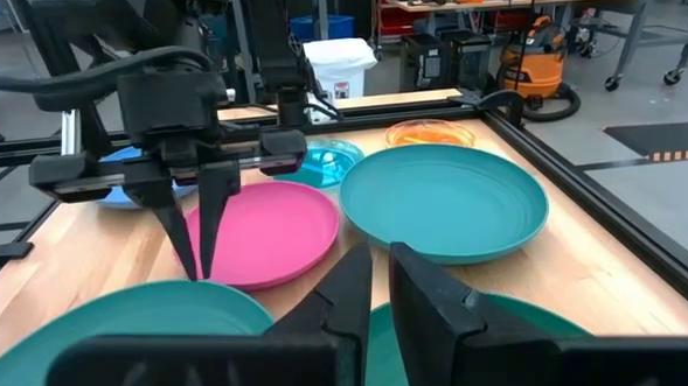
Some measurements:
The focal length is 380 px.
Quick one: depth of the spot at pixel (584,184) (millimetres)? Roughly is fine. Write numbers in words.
four hundred ninety-five millimetres
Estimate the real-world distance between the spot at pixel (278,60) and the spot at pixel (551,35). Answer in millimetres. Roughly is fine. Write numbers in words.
two thousand eight hundred thirty-three millimetres
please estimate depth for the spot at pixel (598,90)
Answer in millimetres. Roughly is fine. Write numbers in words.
three thousand one hundred twenty-four millimetres
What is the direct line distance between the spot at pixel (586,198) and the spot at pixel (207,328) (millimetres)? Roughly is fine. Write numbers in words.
four hundred sixty-two millimetres
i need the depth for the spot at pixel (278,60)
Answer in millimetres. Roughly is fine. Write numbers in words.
six hundred fifteen millimetres
